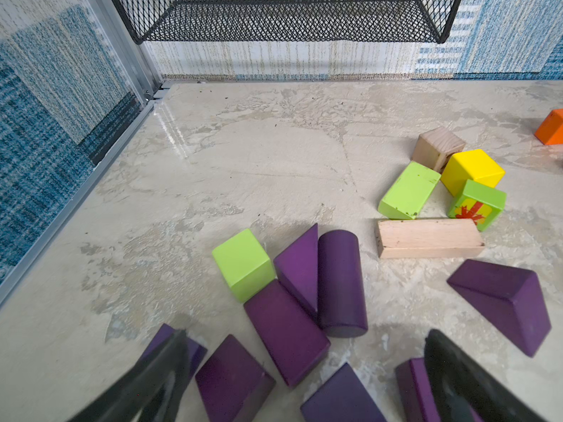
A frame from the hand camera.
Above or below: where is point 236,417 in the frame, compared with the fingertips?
Below.

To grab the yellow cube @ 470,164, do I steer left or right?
Right.

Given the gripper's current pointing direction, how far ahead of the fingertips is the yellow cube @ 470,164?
Around 0.13 meters.

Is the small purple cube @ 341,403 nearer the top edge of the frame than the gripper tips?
No.

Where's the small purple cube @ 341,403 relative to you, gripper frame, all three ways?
Right by 0.02 meters, down by 0.04 meters, back by 0.00 meters.

